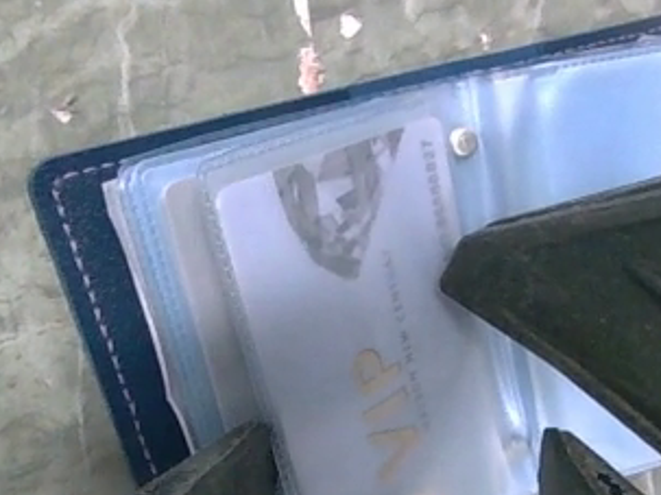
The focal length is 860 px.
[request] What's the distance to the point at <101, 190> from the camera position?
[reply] About 15.1 cm.
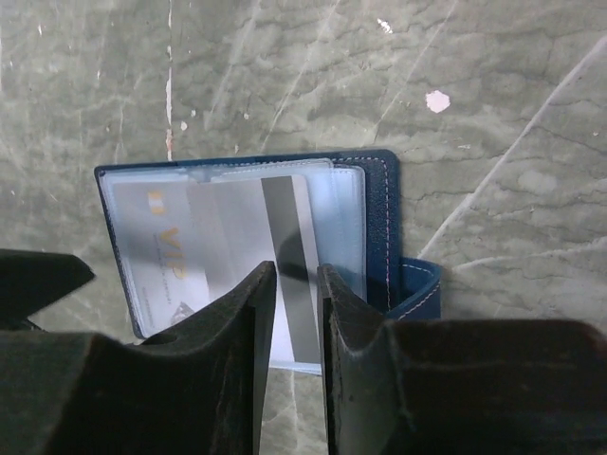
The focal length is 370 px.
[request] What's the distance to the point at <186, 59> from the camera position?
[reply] About 16.0 cm.
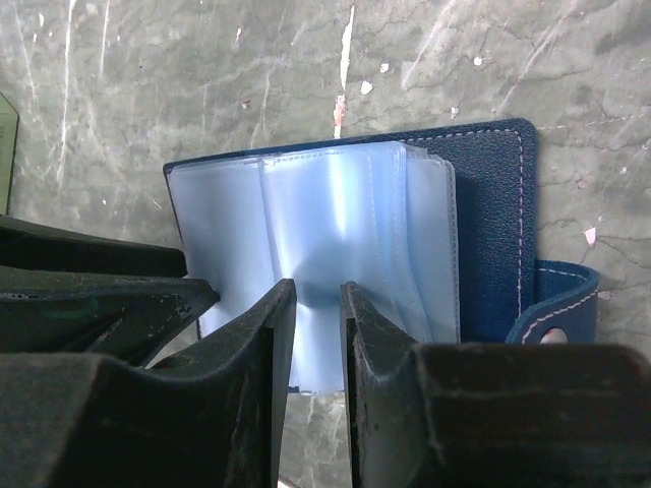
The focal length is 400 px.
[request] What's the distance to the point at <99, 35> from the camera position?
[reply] About 19.5 cm.
